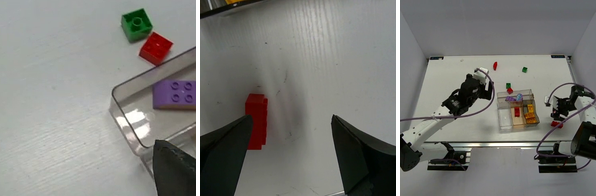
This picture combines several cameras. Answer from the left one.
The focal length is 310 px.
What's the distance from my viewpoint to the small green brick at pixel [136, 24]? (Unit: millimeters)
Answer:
The small green brick at pixel [136, 24] sits 423 millimeters from the camera.
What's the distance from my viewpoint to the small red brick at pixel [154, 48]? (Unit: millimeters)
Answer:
The small red brick at pixel [154, 48] sits 404 millimeters from the camera.
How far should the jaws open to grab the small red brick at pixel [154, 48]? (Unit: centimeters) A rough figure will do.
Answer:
Measured across, the small red brick at pixel [154, 48] comes to 3 centimeters.
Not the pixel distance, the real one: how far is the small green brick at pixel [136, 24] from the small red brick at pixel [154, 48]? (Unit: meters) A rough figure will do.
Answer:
The distance from the small green brick at pixel [136, 24] to the small red brick at pixel [154, 48] is 0.05 meters.
